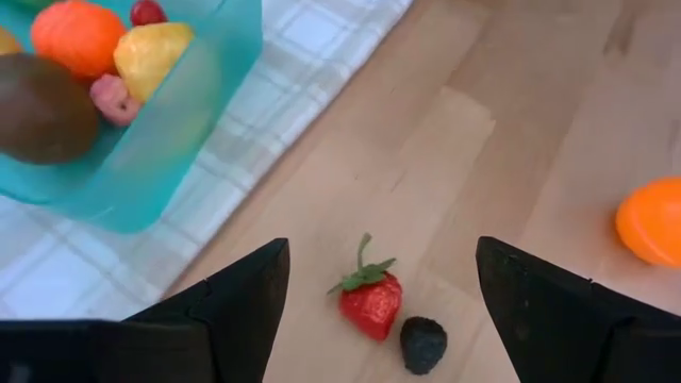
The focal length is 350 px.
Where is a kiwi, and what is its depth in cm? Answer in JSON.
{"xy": [39, 106], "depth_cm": 17.2}
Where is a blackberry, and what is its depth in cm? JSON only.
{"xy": [422, 344], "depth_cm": 16.9}
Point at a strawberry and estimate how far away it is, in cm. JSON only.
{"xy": [371, 303], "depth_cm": 16.6}
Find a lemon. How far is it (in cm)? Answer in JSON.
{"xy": [151, 56], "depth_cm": 18.9}
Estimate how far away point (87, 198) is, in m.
0.14
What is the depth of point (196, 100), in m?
0.19
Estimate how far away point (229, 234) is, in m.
0.20
